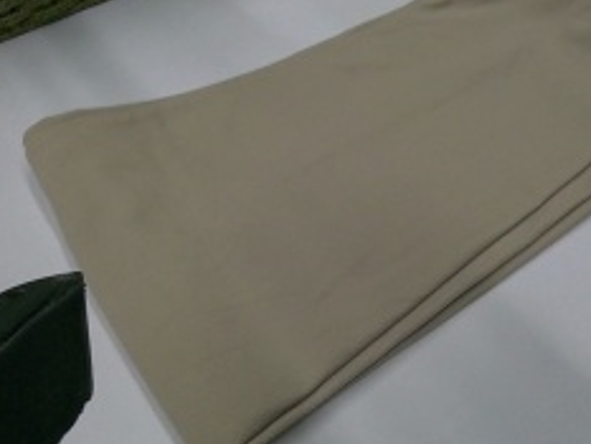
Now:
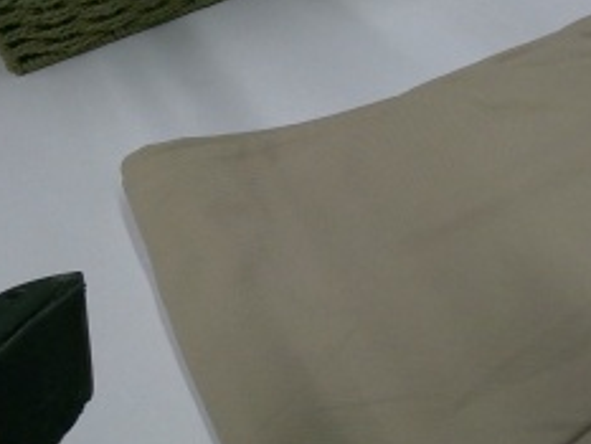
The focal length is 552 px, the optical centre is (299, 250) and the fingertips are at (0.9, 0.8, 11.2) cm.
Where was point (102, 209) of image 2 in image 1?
[8, 180]
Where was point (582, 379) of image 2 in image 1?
[419, 265]
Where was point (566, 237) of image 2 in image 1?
[408, 164]
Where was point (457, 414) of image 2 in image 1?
[321, 302]
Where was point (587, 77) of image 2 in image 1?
[424, 40]
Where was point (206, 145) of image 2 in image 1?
[100, 115]
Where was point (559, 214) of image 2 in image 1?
[402, 147]
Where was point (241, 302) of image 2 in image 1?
[137, 239]
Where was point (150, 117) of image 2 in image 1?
[49, 101]
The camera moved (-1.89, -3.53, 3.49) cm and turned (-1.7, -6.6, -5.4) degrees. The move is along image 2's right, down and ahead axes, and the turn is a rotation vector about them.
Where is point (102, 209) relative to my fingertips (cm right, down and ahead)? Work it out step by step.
Same point in image 1: (8, 180)
Lens distortion: small
Corrected for the turn = (8, 180) rotated by (1.7, 6.6, 5.4) degrees = (92, 144)
Disparity in y = 144 - 209 = -65 px
Pixels from centre = 144 - 250 = -106 px
Depth = (focal length * move down - pixels from centre * move ahead) / disparity = (552 * (-3.53) - (-106) * 3.49) / (-65) = (-1948.56 - (-369.94)) / (-65) = -1578.62 / (-65) = 24.3 cm
Right of the camera = (x - centre x) * depth / focal length = (102 - 299) * 24.3 / 552 = -8.7 cm
Down from the camera = (y - centre y) * depth / focal length = (209 - 250) * 24.3 / 552 = -1.8 cm
From the fingertips = (right, down, depth) - fingertips = (-8.7, -1.8, 24.3) - (0.9, 0.8, 11.2) = (-9.6, -2.6, 13.1) cm
Between the fingers? no
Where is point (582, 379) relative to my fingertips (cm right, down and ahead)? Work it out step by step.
Same point in image 1: (419, 265)
Lens distortion: small
Corrected for the turn = (419, 265) rotated by (1.7, 6.6, 5.4) degrees = (486, 263)
Disparity in y = 263 - 379 = -116 px
Pixels from centre = 263 - 250 = 13 px
Depth = (focal length * move down - pixels from centre * move ahead) / disparity = (552 * (-3.53) - 13 * 3.49) / (-116) = (-1948.56 - 45.37) / (-116) = -1993.93 / (-116) = 17.2 cm
Right of the camera = (x - centre x) * depth / focal length = (582 - 299) * 17.2 / 552 = 8.8 cm
Down from the camera = (y - centre y) * depth / focal length = (379 - 250) * 17.2 / 552 = 4.0 cm
From the fingertips = (right, down, depth) - fingertips = (8.8, 4.0, 17.2) - (0.9, 0.8, 11.2) = (7.9, 3.2, 6.0) cm
Between the fingers? no
